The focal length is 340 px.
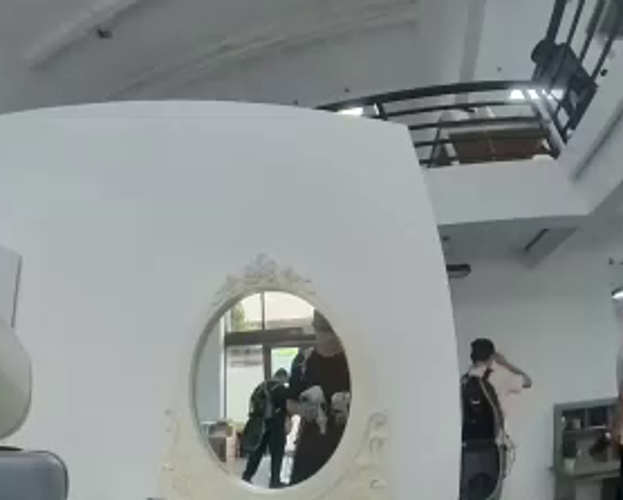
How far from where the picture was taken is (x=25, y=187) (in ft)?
4.658

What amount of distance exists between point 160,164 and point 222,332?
0.732 meters

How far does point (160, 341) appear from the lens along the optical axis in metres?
0.972

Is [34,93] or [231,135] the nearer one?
[231,135]

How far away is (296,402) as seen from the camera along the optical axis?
903 millimetres

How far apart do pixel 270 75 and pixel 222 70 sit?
0.684 metres

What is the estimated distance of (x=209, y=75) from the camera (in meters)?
4.964

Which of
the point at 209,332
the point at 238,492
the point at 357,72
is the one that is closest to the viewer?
the point at 238,492

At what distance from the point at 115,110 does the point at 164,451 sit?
1.570m

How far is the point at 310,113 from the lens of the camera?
50.24 inches

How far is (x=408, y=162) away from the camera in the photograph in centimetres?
116.4

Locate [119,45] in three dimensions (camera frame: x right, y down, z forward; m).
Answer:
(-2.277, -2.984, 4.053)

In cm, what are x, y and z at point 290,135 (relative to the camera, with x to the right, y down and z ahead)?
(-5.8, -39.5, 123.6)

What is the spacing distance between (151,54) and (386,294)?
4.977 meters

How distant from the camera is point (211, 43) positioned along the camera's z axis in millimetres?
4583

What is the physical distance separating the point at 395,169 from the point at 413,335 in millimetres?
506

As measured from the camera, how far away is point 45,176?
141.0 cm

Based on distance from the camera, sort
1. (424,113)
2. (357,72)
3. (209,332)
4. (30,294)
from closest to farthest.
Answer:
(209,332), (30,294), (424,113), (357,72)

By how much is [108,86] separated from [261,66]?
2252mm

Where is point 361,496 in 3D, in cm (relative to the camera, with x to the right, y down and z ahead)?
(17.7, 59.1, 76.1)

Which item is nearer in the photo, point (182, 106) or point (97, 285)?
point (97, 285)

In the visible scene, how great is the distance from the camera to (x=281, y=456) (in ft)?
2.762

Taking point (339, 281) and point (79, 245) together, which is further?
point (79, 245)
